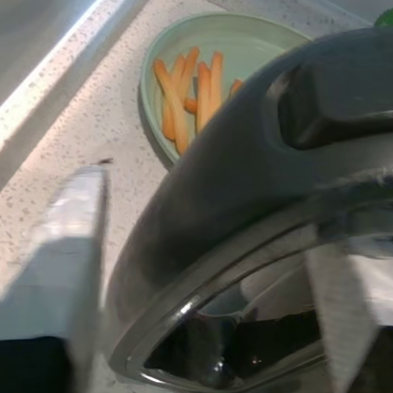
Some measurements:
Between the carrot dish at 237,49 and point 366,87, the more distant from the lens is the carrot dish at 237,49.
The image puts point 104,149 at a depth of 319 millimetres.
Of point 224,71 and point 5,262, the lower depth value goes to point 5,262.
The camera sees point 308,137 at a depth of 81 millimetres.
A string stretched from the carrot dish at 237,49 to point 248,55 would measure 10 millimetres.
Going straight from point 2,153 to point 5,262 covers 60 millimetres.
Measured point to point, point 308,137 and point 104,149 are 253 millimetres apart.
The camera depth at point 248,55 is 399 millimetres.
